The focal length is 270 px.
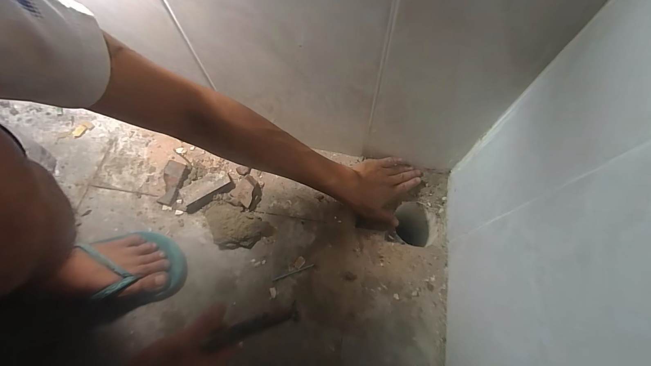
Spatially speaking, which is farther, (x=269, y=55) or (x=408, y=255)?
(x=408, y=255)

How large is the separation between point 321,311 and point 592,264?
340 mm

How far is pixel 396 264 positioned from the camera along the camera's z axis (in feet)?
1.502

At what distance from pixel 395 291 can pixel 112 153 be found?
23.43 inches

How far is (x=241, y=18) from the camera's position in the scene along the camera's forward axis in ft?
1.001

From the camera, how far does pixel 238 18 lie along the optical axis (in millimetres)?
306

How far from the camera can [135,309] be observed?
43.6 cm

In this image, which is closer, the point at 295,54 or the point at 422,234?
the point at 295,54

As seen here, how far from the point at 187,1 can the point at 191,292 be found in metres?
0.410

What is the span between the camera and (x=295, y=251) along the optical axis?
467 millimetres

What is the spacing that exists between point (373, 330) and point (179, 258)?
33.2cm

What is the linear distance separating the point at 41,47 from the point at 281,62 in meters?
0.231

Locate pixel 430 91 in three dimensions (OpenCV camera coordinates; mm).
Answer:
(133, -117, 349)

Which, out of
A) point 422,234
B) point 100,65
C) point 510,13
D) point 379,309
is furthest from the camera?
point 422,234

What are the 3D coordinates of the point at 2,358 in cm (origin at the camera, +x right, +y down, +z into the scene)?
(-44.5, 24.1, 37.9)

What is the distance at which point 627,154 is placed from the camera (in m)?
0.183

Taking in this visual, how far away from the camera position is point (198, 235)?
481mm

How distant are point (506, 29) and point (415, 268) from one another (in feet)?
1.137

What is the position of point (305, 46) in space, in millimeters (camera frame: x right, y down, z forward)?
(-24, -162, 326)

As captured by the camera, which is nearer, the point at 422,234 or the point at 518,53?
the point at 518,53

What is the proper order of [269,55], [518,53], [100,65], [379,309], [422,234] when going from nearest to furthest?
[100,65]
[518,53]
[269,55]
[379,309]
[422,234]

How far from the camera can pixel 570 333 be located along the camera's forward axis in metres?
0.200

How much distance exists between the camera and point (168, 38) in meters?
0.359
